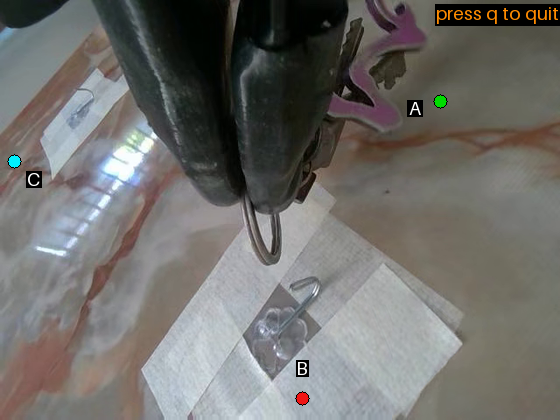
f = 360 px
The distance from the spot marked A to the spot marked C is 16.3 inches.
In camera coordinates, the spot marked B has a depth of 4.6 inches.
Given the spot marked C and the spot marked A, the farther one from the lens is the spot marked C.
